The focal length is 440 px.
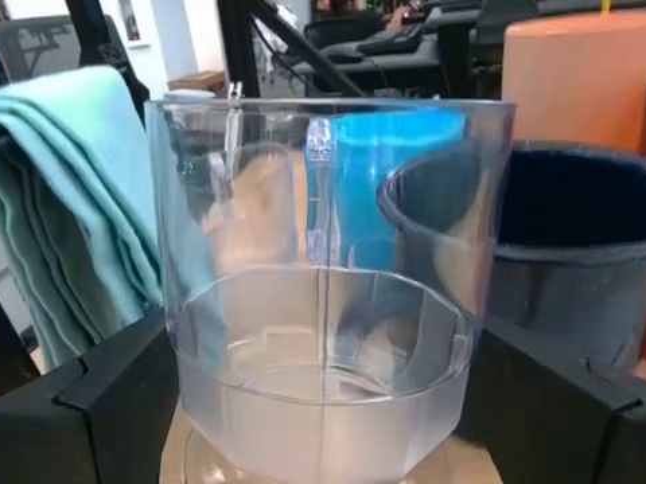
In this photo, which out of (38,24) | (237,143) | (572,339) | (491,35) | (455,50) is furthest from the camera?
(38,24)

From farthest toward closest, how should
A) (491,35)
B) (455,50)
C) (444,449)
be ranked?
(455,50), (491,35), (444,449)

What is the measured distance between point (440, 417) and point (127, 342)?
0.203ft

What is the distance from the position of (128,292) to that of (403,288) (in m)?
0.077

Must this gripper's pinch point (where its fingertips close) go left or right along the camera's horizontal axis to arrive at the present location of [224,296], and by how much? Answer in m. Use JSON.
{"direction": "left", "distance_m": 0.018}

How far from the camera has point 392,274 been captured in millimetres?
73

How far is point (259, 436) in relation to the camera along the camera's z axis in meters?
0.080

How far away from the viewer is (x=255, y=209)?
0.068 metres

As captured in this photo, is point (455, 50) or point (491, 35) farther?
point (455, 50)

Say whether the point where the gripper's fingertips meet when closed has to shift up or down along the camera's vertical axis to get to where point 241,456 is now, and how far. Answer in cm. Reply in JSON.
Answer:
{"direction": "down", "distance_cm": 2.2}

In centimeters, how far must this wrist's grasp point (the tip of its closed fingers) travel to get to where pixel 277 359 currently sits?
3.4

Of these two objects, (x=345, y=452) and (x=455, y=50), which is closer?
(x=345, y=452)

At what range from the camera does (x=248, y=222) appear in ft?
0.228

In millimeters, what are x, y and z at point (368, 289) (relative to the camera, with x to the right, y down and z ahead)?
(7, 8, 73)

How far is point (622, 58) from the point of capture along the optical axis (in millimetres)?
204

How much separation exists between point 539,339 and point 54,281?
0.417ft

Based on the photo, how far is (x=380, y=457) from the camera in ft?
0.269

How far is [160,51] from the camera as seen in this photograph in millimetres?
5077

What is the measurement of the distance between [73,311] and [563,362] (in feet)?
0.422

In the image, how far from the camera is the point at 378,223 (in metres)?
0.068

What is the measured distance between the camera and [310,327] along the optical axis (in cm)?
7.5

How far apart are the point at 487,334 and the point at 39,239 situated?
4.63 inches

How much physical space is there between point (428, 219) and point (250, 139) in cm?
3.0

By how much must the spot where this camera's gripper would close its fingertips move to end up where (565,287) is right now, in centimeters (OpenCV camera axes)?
(6.6, -0.7, 1.6)

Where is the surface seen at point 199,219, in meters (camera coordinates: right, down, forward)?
(-0.021, -0.004, 0.072)

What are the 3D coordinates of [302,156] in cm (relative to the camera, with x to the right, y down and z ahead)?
(-0.3, -1.2, 6.3)

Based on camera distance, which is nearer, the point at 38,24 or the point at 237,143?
the point at 237,143
